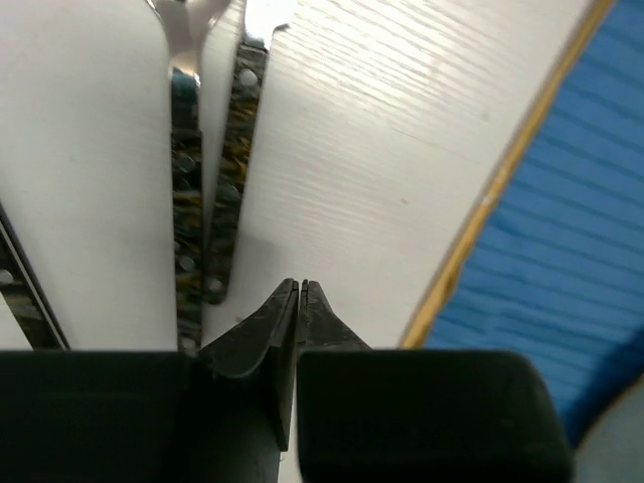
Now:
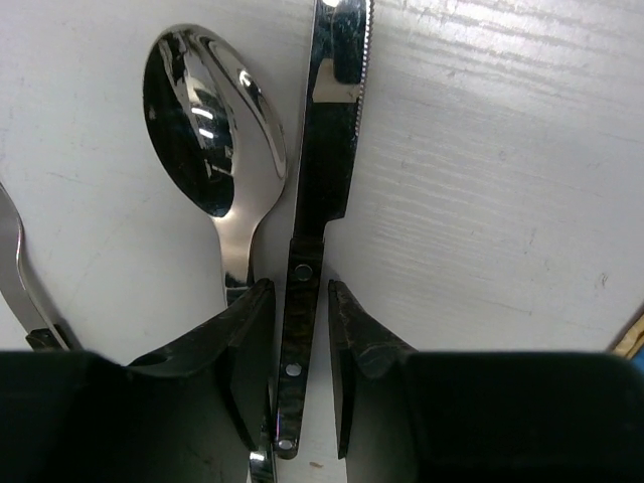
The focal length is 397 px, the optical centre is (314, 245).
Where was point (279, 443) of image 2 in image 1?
[209, 286]
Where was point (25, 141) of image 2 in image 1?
out of view
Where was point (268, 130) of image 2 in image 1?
out of view
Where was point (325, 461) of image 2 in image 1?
hidden
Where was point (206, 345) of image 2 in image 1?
on the gripper
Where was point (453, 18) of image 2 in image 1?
out of view
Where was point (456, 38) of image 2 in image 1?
out of view
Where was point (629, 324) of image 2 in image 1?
[503, 158]
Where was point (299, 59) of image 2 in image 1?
out of view
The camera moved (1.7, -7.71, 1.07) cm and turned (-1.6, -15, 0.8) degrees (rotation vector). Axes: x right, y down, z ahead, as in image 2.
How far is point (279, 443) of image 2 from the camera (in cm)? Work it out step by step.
Same point in image 1: (209, 286)
Lens distortion: small
With the camera's turn undone = (209, 286) rotated by (1.6, 15, -0.8) degrees = (316, 274)
Parallax in y = 274 - 443 = -169 px
Pixels from centre = 274 - 245 = 29 px
Depth = (focal length · move down - pixels from centre · move ahead) / parallax = (397 · (-7.71) - 29 · 1.07) / (-169) = (-3060.87 - 31.03) / (-169) = -3091.9 / (-169) = 18.3 cm
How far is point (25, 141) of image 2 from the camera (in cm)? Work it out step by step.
Same point in image 1: out of view, so can't triangulate
Depth by eye ≈ 13.6 cm
